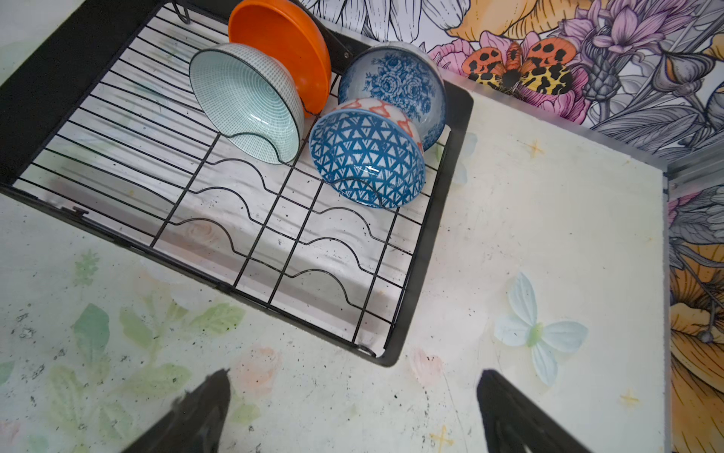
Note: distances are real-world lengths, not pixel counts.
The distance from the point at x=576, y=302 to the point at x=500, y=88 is 31 centimetres.
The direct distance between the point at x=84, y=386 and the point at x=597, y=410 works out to 53 centimetres.
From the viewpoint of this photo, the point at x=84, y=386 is 24 centimetres away.
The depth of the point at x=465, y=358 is 28 centimetres.
